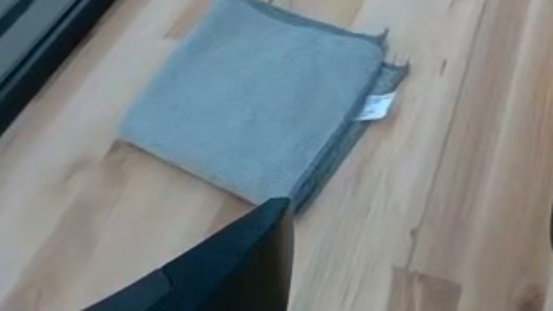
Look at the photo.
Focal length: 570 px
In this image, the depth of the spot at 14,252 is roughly 0.403 m.
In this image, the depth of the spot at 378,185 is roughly 0.358 m.
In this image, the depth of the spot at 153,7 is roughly 0.523 m.
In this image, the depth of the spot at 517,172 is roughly 0.336 m.
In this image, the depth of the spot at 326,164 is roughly 0.370 m.
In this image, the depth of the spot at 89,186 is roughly 0.419 m.
